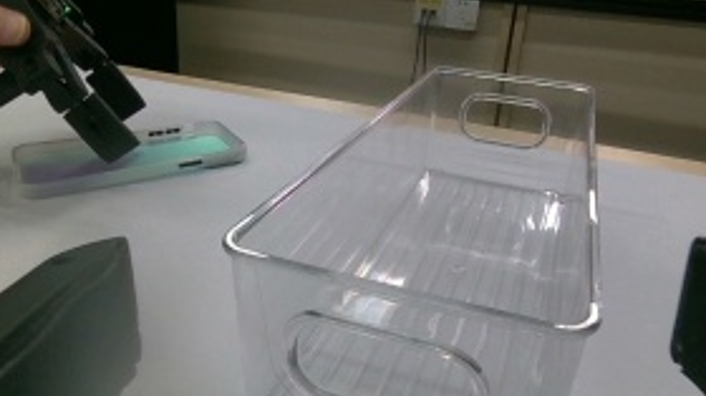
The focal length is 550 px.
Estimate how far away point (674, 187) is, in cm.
38.1
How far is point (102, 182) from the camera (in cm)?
34.4
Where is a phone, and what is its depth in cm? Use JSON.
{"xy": [59, 167], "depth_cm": 35.0}
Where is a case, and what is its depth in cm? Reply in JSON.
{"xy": [417, 268], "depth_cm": 27.7}
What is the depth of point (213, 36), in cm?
172.9
